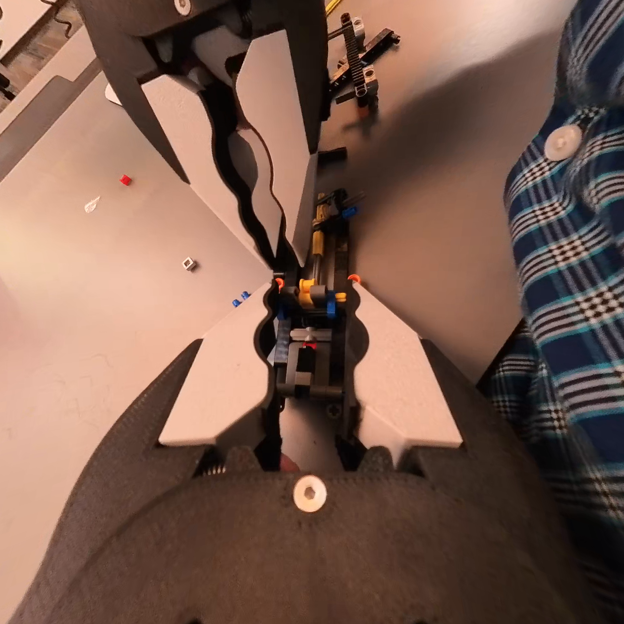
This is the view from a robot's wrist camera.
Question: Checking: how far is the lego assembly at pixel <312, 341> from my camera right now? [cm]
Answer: about 14.3 centimetres

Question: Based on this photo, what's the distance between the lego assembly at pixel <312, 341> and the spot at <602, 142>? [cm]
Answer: about 12.7 centimetres

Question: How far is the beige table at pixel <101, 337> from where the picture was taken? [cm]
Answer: about 21.0 centimetres

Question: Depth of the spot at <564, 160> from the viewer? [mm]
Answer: about 97 millimetres

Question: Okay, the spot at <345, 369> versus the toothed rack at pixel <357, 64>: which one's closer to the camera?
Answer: the spot at <345, 369>

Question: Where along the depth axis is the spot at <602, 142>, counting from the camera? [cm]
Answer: about 7.7 centimetres

